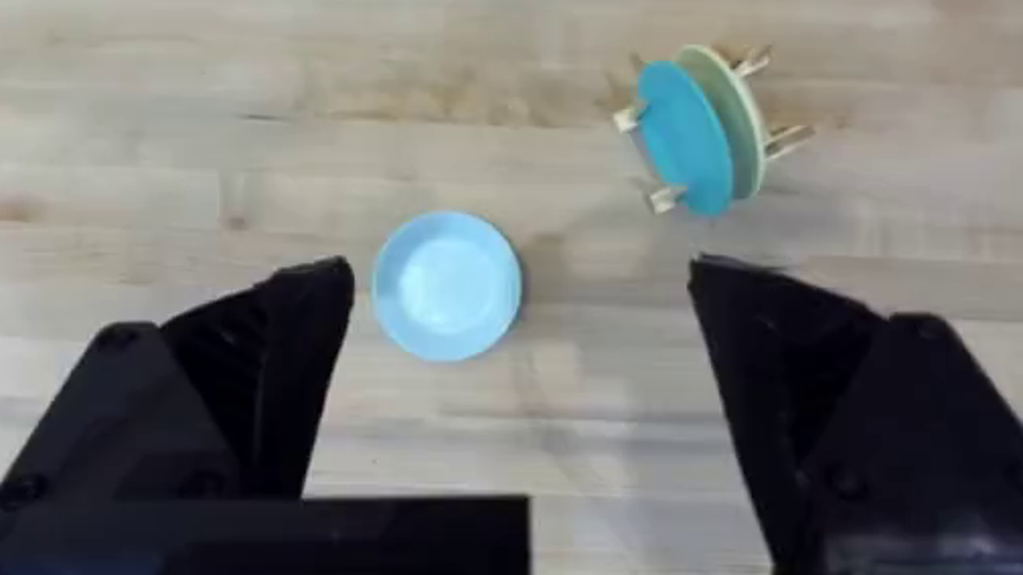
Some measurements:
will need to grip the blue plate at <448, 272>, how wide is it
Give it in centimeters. 11.2 cm.
